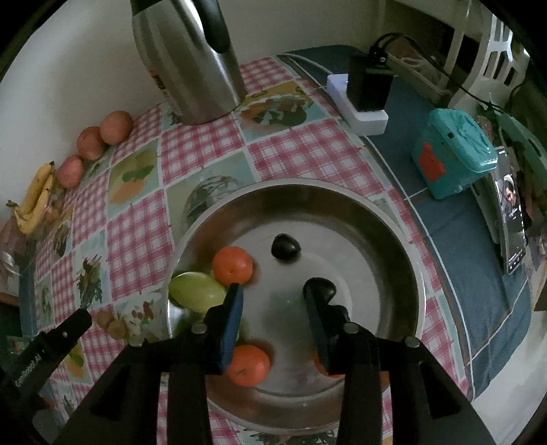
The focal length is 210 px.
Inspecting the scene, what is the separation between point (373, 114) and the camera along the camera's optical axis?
0.670 feet

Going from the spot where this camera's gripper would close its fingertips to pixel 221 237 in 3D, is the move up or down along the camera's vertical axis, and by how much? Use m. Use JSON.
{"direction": "up", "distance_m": 0.034}

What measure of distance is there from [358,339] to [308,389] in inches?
5.24

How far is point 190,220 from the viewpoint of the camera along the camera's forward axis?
0.23 metres

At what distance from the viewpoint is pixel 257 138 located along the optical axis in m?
0.24

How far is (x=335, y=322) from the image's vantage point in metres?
0.08

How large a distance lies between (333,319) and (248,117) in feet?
0.90

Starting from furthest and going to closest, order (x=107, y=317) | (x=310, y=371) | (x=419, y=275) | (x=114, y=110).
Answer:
(x=114, y=110) → (x=107, y=317) → (x=310, y=371) → (x=419, y=275)

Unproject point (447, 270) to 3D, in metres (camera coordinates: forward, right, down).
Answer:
(0.165, 0.187, 0.038)

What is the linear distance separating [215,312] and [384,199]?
0.643ft

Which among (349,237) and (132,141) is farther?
(132,141)

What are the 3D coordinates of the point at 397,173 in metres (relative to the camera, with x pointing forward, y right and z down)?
(0.206, 0.145, -0.072)

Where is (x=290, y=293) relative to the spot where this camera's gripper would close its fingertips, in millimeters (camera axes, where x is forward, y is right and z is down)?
(58, 15, 17)

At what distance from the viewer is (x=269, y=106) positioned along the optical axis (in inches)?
10.33

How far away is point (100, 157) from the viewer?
0.32m

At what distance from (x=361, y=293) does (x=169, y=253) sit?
0.674 feet

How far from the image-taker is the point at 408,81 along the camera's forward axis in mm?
260

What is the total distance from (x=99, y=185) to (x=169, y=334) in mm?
311

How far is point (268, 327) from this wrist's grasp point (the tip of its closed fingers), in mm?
70

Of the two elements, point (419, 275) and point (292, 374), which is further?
point (292, 374)

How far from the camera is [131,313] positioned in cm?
20.3

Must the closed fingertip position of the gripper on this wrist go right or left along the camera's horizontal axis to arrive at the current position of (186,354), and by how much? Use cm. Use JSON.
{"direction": "left", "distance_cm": 3.2}

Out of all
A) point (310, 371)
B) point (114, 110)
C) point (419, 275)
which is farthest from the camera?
point (114, 110)

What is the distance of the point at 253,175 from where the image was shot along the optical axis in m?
0.23

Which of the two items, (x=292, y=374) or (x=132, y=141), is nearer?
(x=292, y=374)

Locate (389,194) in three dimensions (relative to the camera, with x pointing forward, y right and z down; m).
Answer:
(0.199, 0.127, -0.044)

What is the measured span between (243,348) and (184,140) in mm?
279
